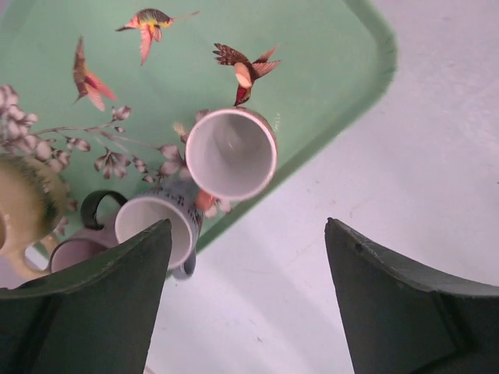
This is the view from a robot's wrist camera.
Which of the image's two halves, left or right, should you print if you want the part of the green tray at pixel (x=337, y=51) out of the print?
Left
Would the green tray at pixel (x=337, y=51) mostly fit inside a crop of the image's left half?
No
